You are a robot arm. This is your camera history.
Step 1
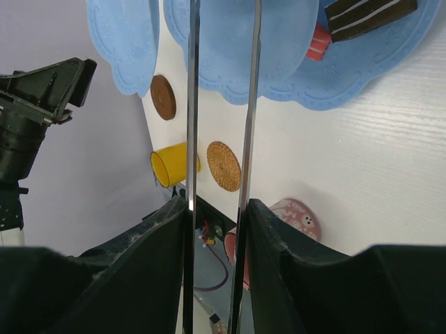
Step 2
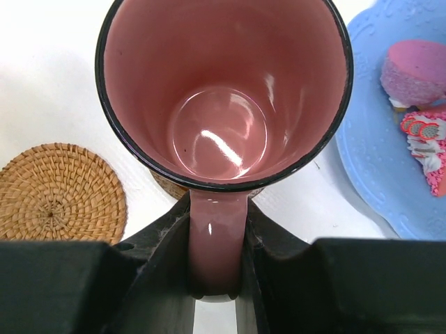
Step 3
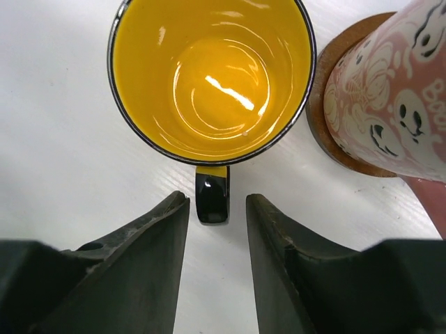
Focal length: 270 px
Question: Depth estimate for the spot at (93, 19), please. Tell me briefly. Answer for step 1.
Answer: It's about 23.2 centimeters away.

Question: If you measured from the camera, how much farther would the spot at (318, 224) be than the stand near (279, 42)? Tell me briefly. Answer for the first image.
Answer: 19.0 centimeters.

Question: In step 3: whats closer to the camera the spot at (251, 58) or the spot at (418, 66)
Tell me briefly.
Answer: The spot at (418, 66) is closest.

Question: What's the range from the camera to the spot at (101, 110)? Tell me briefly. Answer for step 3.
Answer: The spot at (101, 110) sits about 20.4 centimeters away.

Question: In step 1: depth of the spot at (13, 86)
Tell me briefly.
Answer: Close to 34.0 centimeters.

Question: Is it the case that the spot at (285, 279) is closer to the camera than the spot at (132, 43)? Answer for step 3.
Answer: yes

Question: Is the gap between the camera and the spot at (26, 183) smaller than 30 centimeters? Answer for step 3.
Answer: yes

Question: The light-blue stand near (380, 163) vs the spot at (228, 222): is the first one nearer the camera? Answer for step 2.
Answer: no

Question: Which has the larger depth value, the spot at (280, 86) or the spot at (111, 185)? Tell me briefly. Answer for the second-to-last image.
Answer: The farther one is the spot at (111, 185).

